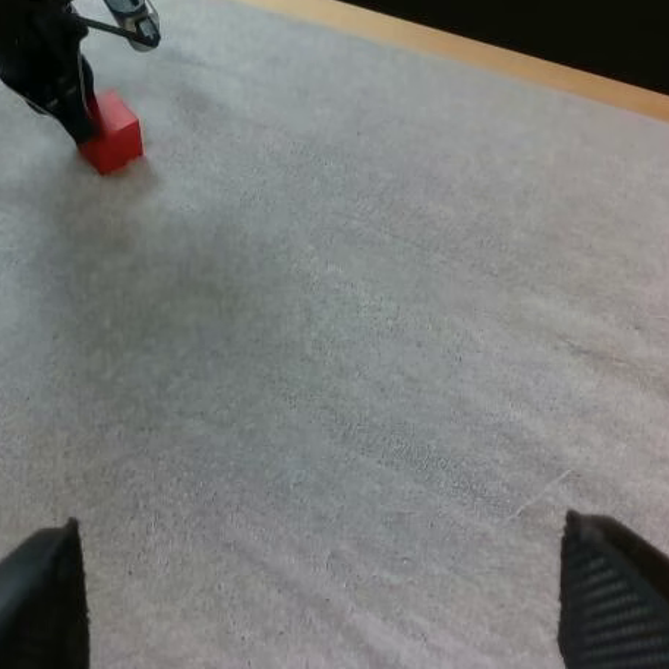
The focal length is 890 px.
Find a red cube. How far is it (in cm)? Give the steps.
Location: (113, 131)
Edge pixels: (83, 158), (133, 113)
Apparent size = √((133 - 83)² + (158 - 113)²) = 67 px
Physical size ≈ 5.2 cm
Depth = focal length × physical size / apparent size = 890 × 5.2 / 67 = 69.1 cm
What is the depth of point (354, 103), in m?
0.712
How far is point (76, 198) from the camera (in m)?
0.679
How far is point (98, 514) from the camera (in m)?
0.503
